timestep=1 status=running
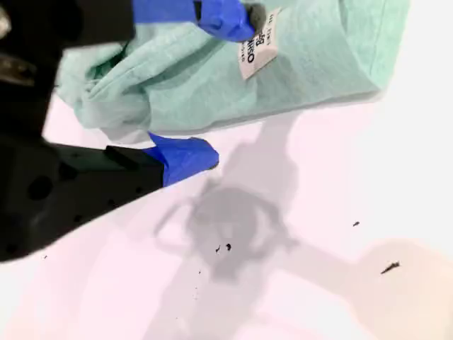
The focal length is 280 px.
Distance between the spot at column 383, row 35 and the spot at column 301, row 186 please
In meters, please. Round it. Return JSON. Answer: {"result_m": 0.06}
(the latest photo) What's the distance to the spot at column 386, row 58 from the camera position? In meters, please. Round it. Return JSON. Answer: {"result_m": 0.09}
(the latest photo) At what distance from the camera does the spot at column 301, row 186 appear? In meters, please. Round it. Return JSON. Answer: {"result_m": 0.11}
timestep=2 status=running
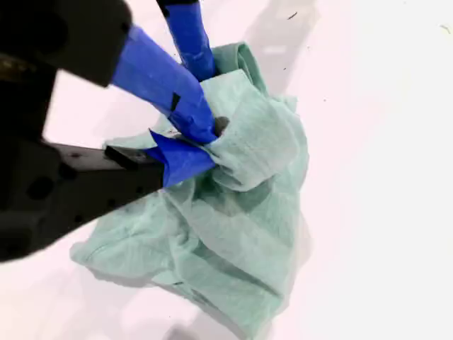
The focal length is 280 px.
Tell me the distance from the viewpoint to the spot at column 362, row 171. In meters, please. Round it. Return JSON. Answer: {"result_m": 0.13}
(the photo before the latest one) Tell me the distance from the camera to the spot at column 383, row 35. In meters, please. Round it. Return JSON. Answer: {"result_m": 0.09}
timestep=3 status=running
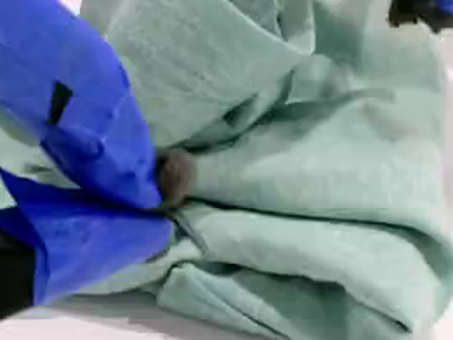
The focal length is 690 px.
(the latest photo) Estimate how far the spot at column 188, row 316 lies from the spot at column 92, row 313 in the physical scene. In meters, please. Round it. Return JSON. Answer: {"result_m": 0.02}
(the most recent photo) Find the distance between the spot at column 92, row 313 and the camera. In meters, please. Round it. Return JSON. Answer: {"result_m": 0.14}
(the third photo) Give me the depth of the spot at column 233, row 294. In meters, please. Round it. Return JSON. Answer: {"result_m": 0.12}
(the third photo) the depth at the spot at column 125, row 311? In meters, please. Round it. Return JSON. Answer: {"result_m": 0.14}
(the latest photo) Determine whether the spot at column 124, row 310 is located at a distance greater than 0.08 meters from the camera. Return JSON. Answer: {"result": true}
